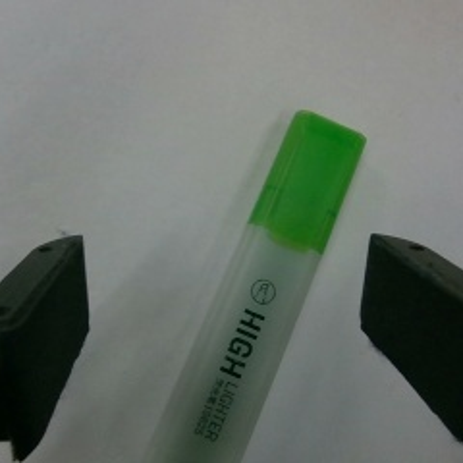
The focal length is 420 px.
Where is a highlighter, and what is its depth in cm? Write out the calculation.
Pixel: (238, 338)
Opposite edges: (222, 284), (299, 313)
Apparent span = √((299 - 222)² + (313 - 284)²) = 82 px
Actual span ≈ 2.6 cm
Distance = focal length × actual span / apparent span = 420 × 2.6 / 82 = 13.3 cm
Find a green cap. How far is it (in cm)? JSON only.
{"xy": [307, 178], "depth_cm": 13.0}
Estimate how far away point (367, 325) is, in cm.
9.8
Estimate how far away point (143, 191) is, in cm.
13.8
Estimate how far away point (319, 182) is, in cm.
13.0
